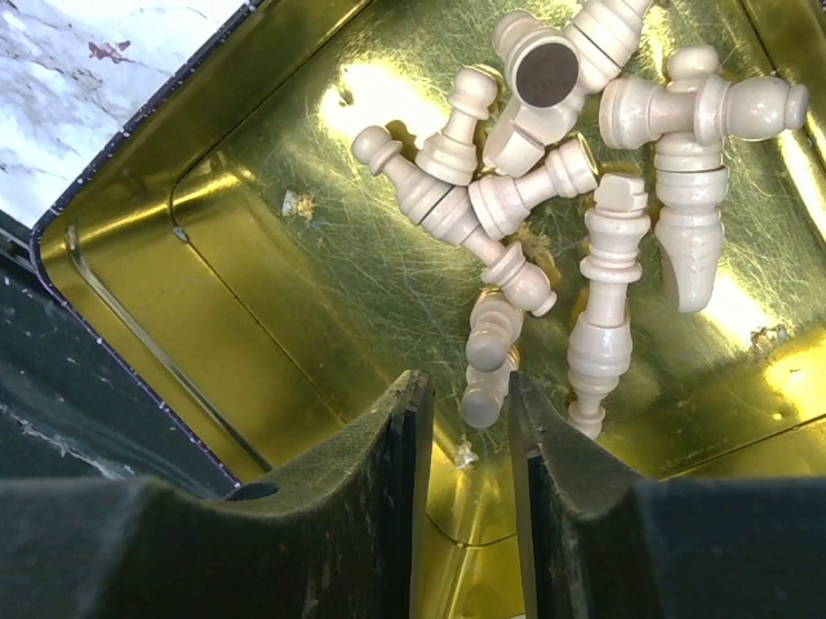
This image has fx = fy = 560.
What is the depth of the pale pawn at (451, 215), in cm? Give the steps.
Real span ≈ 6.9 cm
Endpoints: (356, 137), (555, 301)
Span in pixels = √((555 - 356)² + (301 - 137)²) = 258 px
Depth = focal length · real span / span in pixels = 560 · 6.9 / 258 = 15.0 cm
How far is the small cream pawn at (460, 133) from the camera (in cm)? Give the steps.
Real span ≈ 2.8 cm
Endpoints: (439, 179), (488, 75)
Span in pixels = √((488 - 439)² + (179 - 75)²) = 115 px
Depth = focal length · real span / span in pixels = 560 · 2.8 / 115 = 13.6 cm
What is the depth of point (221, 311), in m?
0.18
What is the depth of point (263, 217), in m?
0.18
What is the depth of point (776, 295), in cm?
15.8
